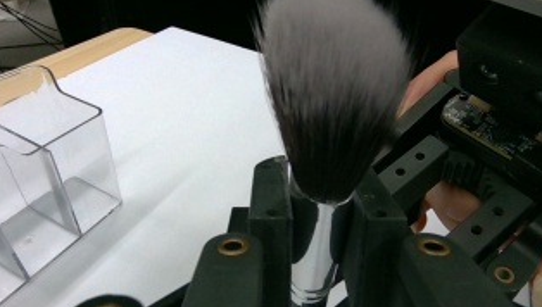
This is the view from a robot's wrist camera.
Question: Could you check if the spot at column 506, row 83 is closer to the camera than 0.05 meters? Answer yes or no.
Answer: no

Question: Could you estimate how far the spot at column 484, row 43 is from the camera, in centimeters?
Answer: 10.6 centimeters, roughly.

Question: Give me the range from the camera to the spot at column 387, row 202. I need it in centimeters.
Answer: The spot at column 387, row 202 sits about 7.6 centimeters away.

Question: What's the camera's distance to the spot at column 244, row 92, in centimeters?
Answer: It's 44.9 centimeters away.

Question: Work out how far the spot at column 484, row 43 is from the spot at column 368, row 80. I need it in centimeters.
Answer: Estimated: 6.7 centimeters.

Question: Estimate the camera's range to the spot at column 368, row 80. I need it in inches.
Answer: Somewhere near 2.4 inches.

